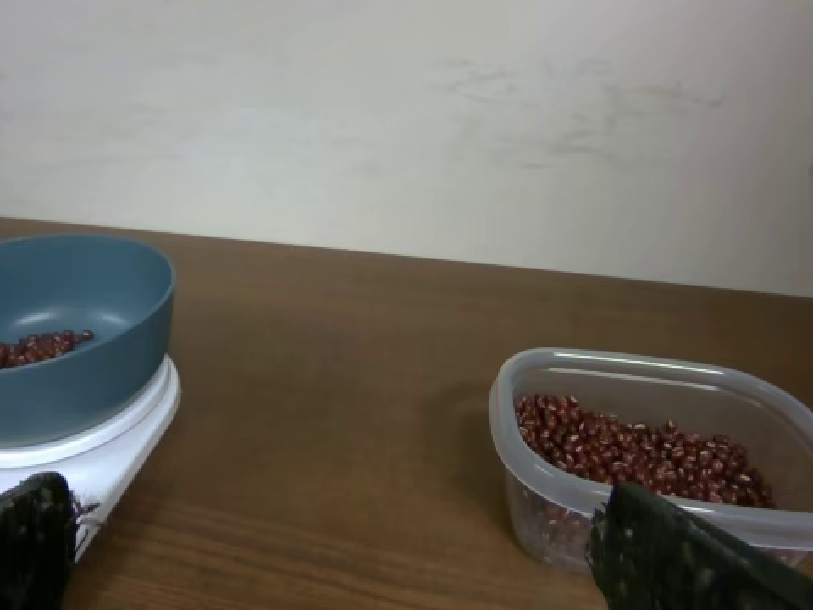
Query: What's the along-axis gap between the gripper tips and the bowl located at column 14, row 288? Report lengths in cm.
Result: 27.6 cm
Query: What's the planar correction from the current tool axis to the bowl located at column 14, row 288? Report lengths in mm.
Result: left: 230 mm, then down: 77 mm
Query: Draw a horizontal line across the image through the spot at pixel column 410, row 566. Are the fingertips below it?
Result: no
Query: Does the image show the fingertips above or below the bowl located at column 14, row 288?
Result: below
